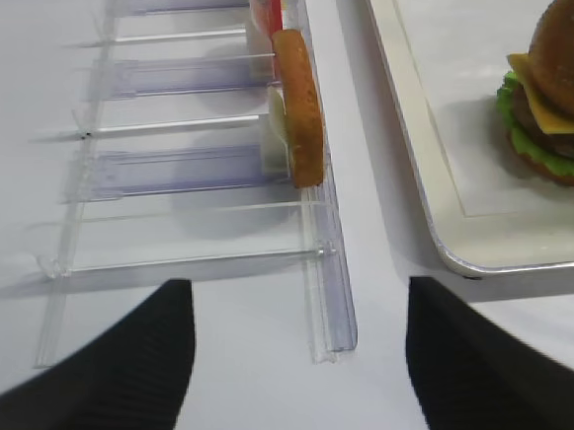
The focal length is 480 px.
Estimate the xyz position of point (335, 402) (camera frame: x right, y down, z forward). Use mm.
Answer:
(28, 109, 285)

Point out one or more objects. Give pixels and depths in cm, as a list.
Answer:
- orange-brown disc [298,110]: 27.6 cm

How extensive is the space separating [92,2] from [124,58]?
0.306 ft

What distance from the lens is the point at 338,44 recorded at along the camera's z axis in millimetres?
446

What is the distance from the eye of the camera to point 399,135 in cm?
38.4

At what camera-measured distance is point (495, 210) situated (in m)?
0.338

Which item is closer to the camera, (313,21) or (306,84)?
(306,84)

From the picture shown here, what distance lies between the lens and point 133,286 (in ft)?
1.089

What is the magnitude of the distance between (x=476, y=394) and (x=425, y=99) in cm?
34.6

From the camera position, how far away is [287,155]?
317mm

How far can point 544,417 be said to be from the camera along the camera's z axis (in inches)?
2.42

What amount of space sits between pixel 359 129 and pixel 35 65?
30.5cm

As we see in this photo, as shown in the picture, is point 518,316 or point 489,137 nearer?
point 518,316

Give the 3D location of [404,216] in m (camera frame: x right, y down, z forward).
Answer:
(0.085, 0.001, 0.348)

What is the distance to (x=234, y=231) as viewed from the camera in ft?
1.142

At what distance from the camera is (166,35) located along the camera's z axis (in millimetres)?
459

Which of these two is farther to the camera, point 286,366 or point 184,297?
point 286,366

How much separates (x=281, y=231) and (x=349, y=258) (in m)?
0.052
